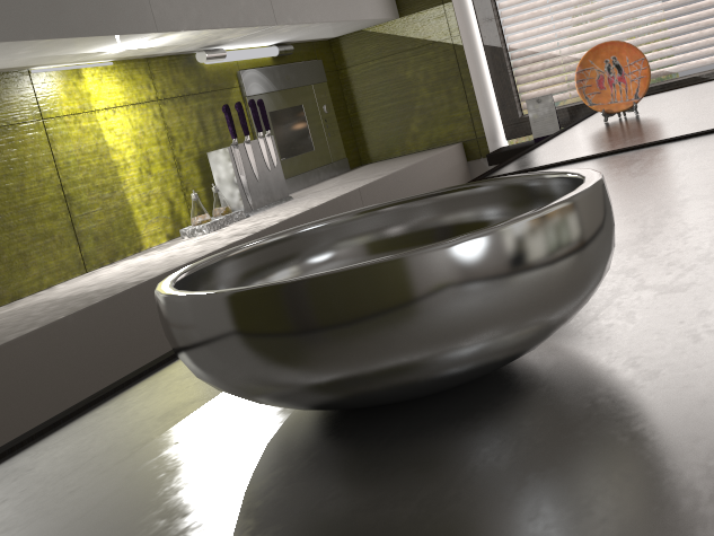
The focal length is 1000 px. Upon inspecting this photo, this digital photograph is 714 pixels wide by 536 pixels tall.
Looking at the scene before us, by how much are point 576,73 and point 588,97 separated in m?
0.07

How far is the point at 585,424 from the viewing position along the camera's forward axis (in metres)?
0.52

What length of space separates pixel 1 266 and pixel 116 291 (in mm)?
475

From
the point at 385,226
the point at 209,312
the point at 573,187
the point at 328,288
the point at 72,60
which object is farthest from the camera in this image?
the point at 72,60

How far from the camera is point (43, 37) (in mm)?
2100

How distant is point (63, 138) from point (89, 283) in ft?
1.62

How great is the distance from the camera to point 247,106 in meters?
3.45

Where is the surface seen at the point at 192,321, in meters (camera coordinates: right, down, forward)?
(-0.10, 0.03, 0.59)

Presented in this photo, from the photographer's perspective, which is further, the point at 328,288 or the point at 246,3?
the point at 246,3

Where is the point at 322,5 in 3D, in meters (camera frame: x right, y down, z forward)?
(-0.12, -0.89, 3.36)

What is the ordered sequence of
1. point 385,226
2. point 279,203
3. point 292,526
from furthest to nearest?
1. point 279,203
2. point 385,226
3. point 292,526

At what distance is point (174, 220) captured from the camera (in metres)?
2.98

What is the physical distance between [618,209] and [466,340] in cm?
65

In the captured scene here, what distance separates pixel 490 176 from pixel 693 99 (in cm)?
84

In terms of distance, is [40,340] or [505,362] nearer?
[505,362]

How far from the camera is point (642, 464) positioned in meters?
0.46

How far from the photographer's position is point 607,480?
0.45 meters

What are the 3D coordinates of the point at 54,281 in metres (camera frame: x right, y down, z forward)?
(-0.76, 0.03, 2.49)

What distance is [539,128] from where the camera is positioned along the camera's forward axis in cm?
388

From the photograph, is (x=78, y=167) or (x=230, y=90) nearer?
(x=78, y=167)

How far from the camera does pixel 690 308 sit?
679 millimetres

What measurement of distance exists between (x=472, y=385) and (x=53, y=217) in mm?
2076

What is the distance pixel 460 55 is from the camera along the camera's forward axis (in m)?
3.94
